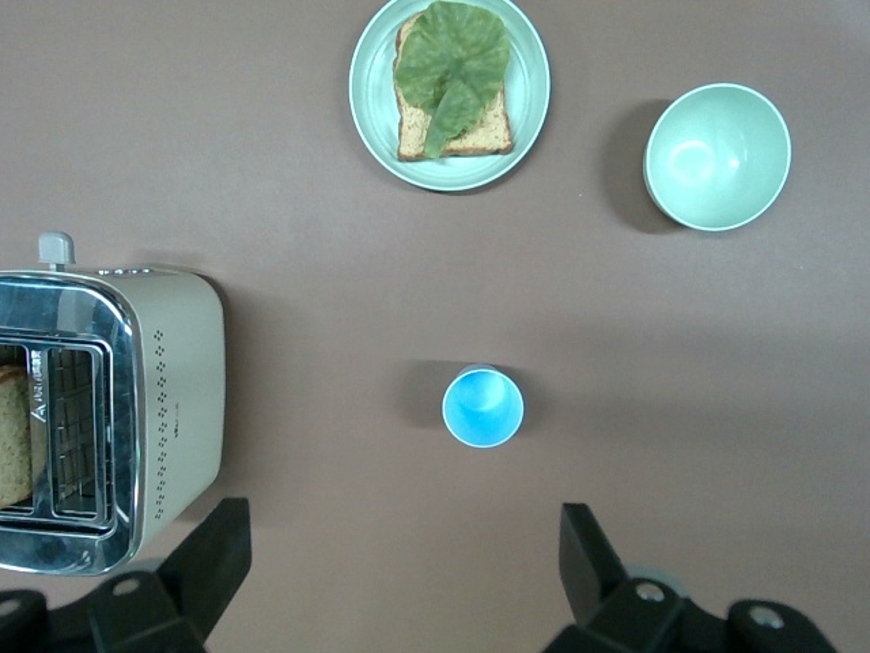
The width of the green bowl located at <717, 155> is 13.3 cm.
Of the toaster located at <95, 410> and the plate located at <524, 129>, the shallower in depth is the toaster.
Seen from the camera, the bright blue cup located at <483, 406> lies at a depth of 58.1 cm.
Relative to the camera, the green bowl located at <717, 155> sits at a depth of 53.4 cm.
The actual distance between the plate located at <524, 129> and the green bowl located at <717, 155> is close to 19.9 cm.
